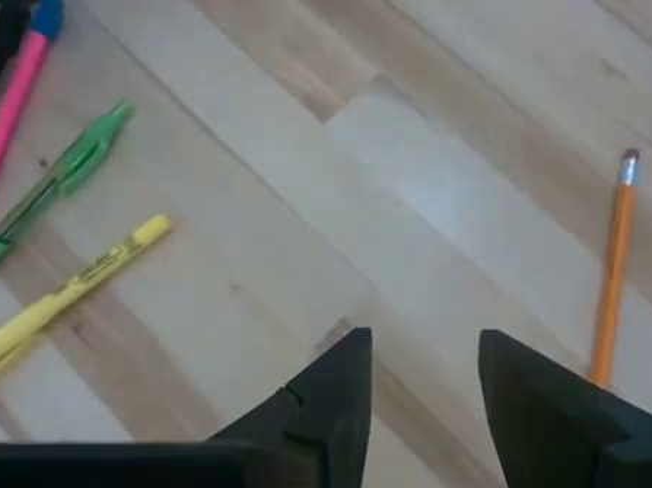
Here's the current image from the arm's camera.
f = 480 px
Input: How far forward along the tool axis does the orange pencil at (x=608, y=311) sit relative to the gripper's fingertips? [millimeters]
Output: 112 millimeters
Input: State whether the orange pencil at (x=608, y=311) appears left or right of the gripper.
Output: Right
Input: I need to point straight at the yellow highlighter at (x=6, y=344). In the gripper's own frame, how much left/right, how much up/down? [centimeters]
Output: 19.4 centimeters to the left / 6.2 centimeters down
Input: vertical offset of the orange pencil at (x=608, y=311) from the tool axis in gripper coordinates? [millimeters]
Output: 47 millimeters down
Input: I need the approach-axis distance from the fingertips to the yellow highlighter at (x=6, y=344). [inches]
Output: 4.1 inches
